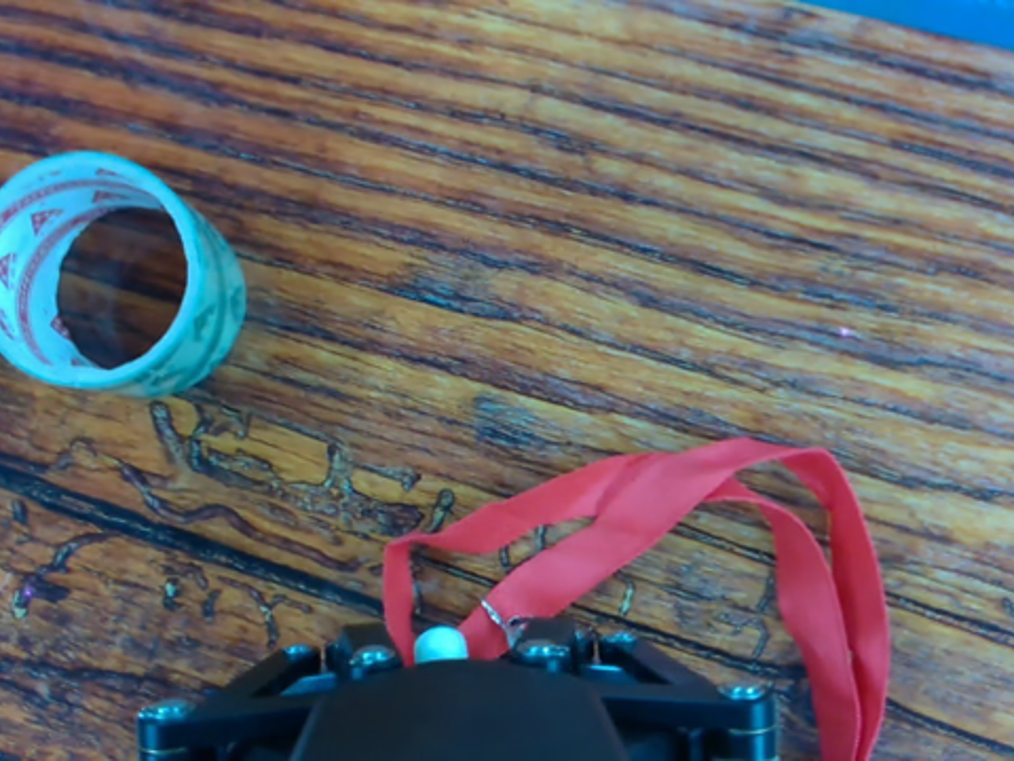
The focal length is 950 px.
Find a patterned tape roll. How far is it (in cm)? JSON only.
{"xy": [77, 187], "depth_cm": 37.7}
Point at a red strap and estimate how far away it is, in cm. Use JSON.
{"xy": [639, 489], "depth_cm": 38.9}
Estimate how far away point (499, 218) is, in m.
0.411
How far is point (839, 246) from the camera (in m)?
0.406
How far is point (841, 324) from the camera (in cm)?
40.4
